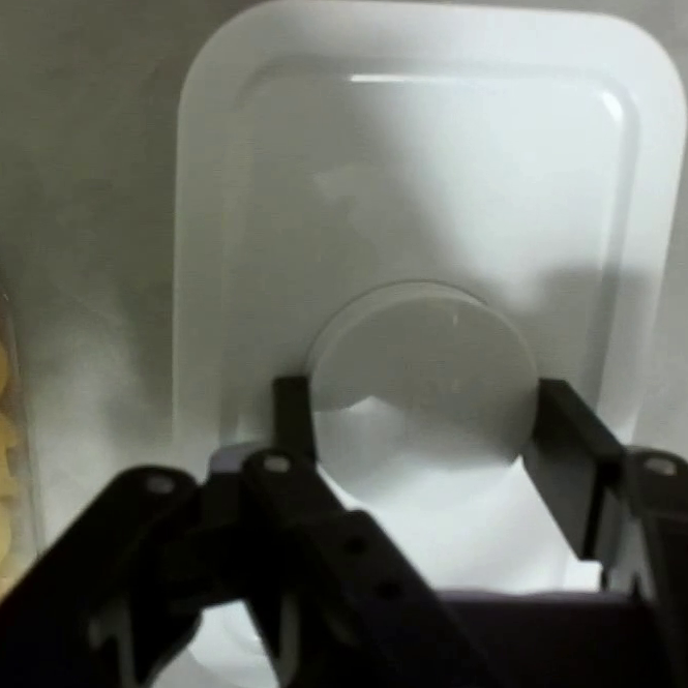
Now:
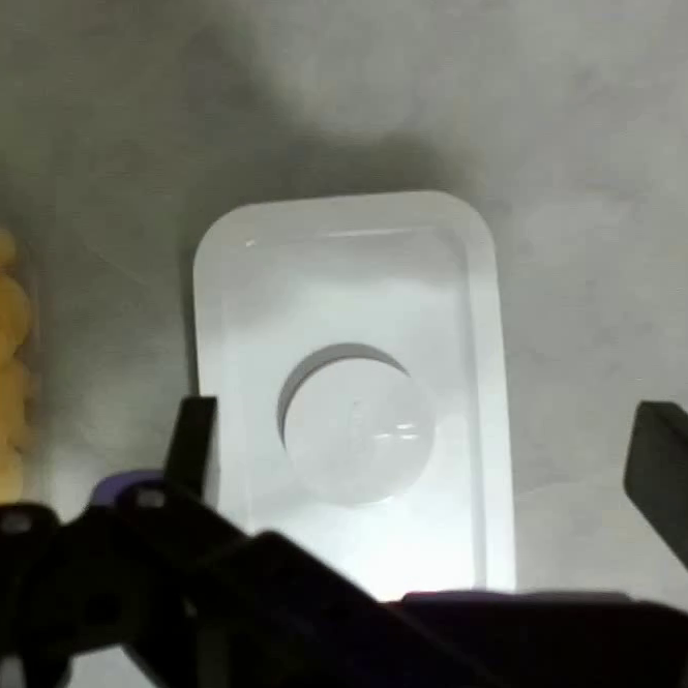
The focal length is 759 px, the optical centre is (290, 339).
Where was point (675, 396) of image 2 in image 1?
[667, 405]
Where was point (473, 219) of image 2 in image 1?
hidden
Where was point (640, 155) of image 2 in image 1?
hidden
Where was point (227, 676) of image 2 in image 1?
on the gripper
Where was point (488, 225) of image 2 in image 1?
hidden
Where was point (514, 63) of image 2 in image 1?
hidden
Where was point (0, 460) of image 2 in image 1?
out of view
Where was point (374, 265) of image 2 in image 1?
hidden
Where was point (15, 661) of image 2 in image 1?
on the gripper
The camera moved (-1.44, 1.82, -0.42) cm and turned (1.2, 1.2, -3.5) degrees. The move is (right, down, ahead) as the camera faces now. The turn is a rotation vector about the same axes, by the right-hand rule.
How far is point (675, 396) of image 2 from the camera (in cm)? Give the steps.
Match in image 1: (667, 405)
Lens distortion: small
With the camera's turn undone = (667, 405) rotated by (-1.2, -1.2, 3.5) degrees = (643, 443)
Parallax in y = 443 - 396 = 47 px
Pixels from centre = 443 - 339 = 104 px
Depth = (focal length * move down - pixels from centre * move ahead) / parallax = (759 * 1.82 - 104 * (-0.42)) / 47 = (1381.38 - (-43.68)) / 47 = 1425.06 / 47 = 30.3 cm
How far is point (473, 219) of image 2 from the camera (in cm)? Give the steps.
Match in image 1: hidden, so can't triangulate
Depth: about 29.6 cm
